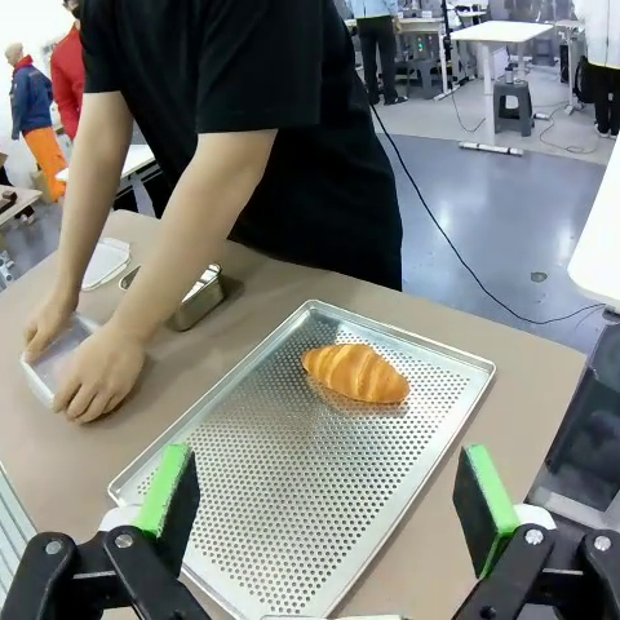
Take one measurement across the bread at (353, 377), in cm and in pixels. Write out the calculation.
Real size ≈ 6.6 cm
Edges: (344, 396), (369, 346)
Apparent size = √((369 − 344)² + (396 − 346)²) = 56 px
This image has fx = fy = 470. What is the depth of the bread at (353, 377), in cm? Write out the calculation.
Depth = focal length × real size / apparent size = 470 × 6.6 / 56 = 55.4 cm
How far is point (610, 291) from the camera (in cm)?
62.1
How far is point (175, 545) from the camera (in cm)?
10.4
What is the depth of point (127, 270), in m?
0.918
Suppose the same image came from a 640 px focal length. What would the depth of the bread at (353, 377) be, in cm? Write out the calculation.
Depth = focal length × real size / apparent size = 640 × 6.6 / 56 = 75.4 cm
